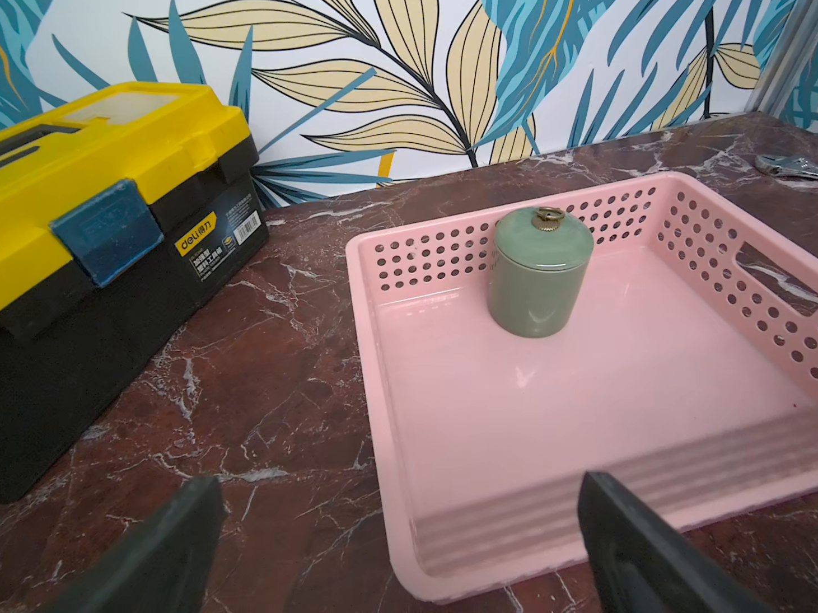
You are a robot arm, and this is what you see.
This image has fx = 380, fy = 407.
[INFO] the yellow-green canister lateral offset from jaws: 11.6 cm to the right
[INFO] lateral correction for the yellow-and-black toolbox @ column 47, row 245: 24.3 cm to the left
[INFO] the yellow-green canister forward separation from the gripper tips along the gripper's pointing direction: 21.8 cm
